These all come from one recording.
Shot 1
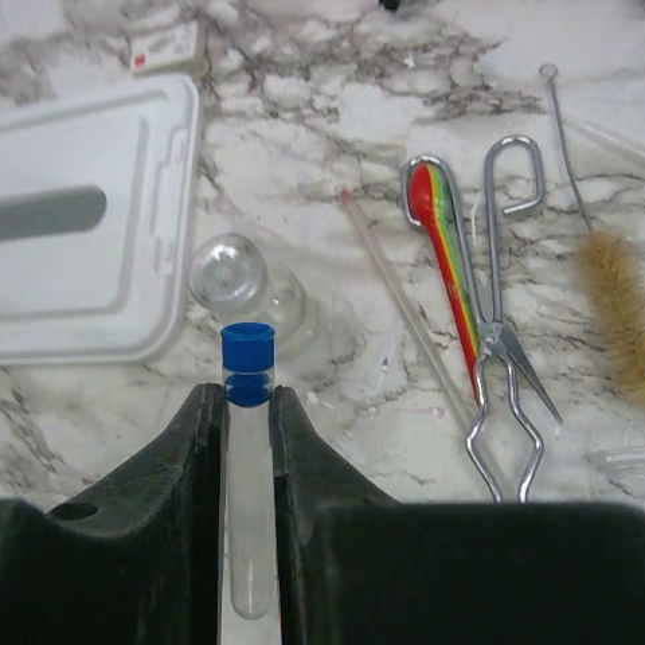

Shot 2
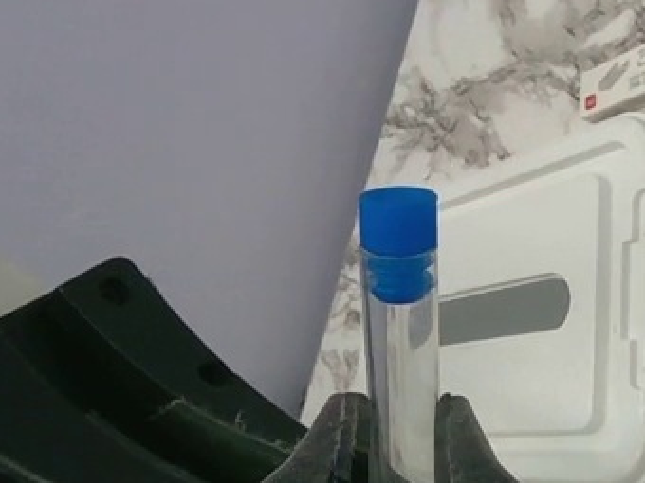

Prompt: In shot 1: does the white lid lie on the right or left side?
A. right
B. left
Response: B. left

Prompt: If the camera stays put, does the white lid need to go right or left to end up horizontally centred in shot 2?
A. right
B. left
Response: B. left

